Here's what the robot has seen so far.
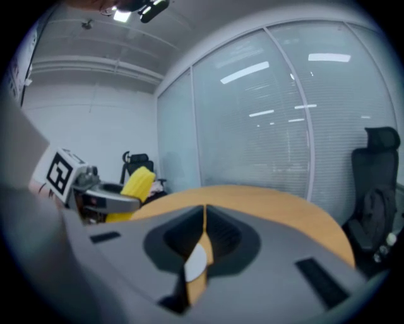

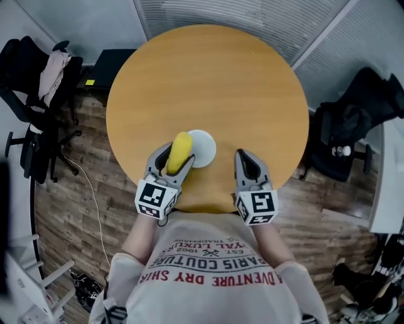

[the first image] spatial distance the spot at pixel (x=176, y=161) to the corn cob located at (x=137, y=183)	1.32 meters
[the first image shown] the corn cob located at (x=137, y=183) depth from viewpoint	0.16 meters
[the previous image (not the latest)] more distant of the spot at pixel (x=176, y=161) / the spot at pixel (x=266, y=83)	the spot at pixel (x=176, y=161)
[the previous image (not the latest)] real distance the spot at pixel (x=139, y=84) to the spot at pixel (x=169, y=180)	2.34 meters
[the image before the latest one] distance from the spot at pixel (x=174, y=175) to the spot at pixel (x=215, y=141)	0.95 meters
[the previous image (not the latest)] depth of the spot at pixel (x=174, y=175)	1.53 meters
